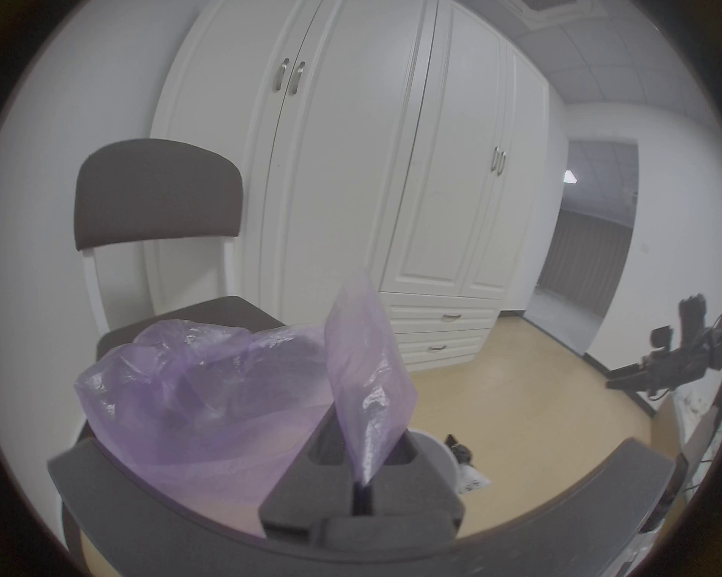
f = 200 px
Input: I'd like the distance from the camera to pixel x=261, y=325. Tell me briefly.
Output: The range from the camera to pixel x=261, y=325 is 38.7cm.
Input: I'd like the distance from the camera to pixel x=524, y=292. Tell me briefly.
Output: The range from the camera to pixel x=524, y=292 is 195.3cm.
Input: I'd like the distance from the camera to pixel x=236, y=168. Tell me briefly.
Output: The range from the camera to pixel x=236, y=168 is 38.8cm.
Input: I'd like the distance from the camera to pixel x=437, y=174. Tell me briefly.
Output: The range from the camera to pixel x=437, y=174 is 57.8cm.
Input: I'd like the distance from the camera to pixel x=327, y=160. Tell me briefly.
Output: The range from the camera to pixel x=327, y=160 is 47.9cm.
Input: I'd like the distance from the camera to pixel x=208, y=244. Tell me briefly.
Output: The range from the camera to pixel x=208, y=244 is 46.3cm.
